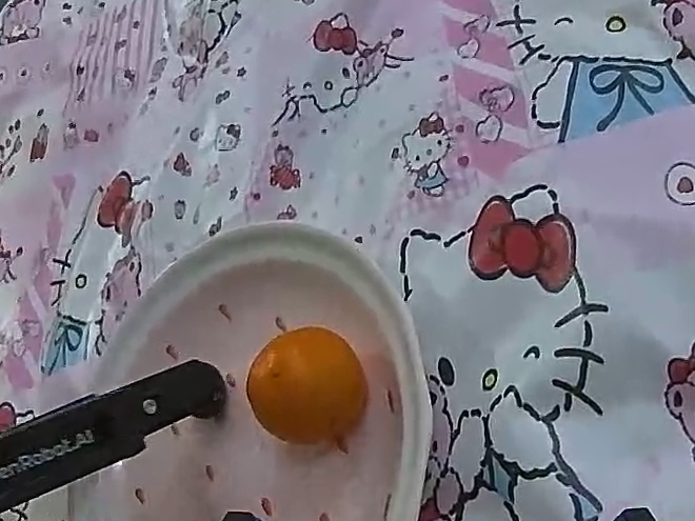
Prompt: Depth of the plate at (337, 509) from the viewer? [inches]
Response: That's 9.4 in.

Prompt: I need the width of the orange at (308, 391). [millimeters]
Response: roughly 43 mm

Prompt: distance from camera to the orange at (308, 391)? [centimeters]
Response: It's 22.1 cm away.

